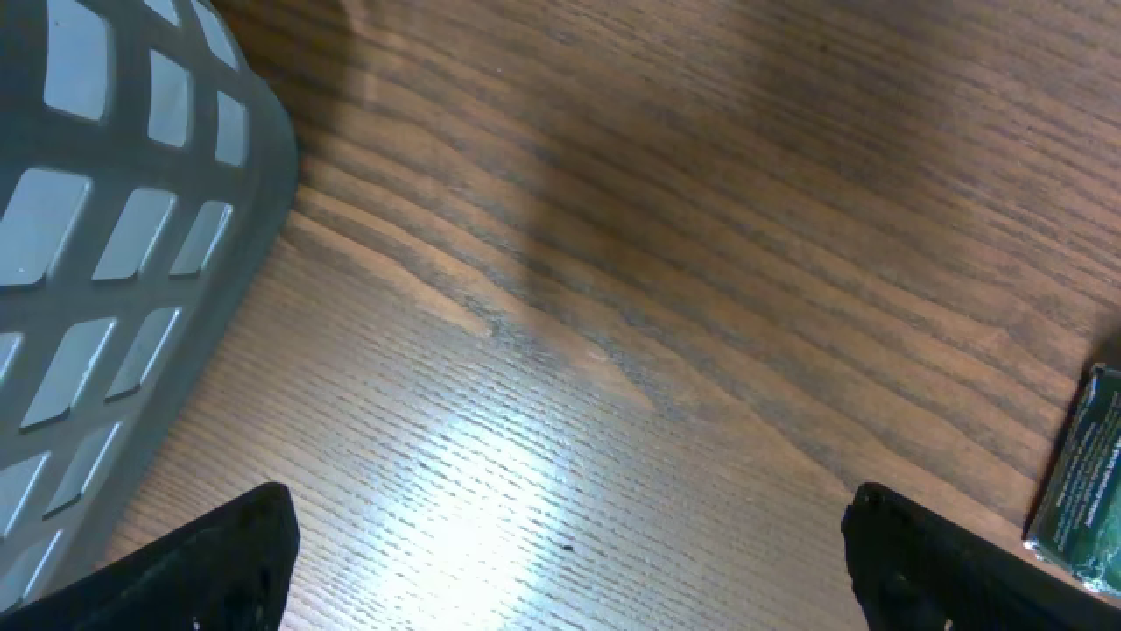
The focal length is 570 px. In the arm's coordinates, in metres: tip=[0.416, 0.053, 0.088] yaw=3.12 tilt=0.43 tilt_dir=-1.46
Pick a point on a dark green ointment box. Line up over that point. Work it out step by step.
Dark green ointment box: at (1072, 540)
Where the gripper would land: (581, 407)
Error right in the picture: about 0.150 m
Error up in the picture: about -0.035 m
Picture right, in the arm's axes = (cos(yaw), sin(yaw)) = (cos(3.12), sin(3.12)) = (-1.000, 0.022)
Picture up, in the arm's axes = (-sin(yaw), cos(yaw)) = (-0.022, -1.000)
Move = error right * picture right + error up * picture up = 0.150 * (-1.000, 0.022) + (-0.035) * (-0.022, -1.000) = (-0.149, 0.038) m
Goal = tip + move = (0.416, 0.053) + (-0.149, 0.038) = (0.267, 0.091) m
Distance to move = sqrt((-0.149)^2 + 0.038^2) = 0.154 m
Lined up before moving (within 0.02 m)? 0.154 >= 0.02, so no
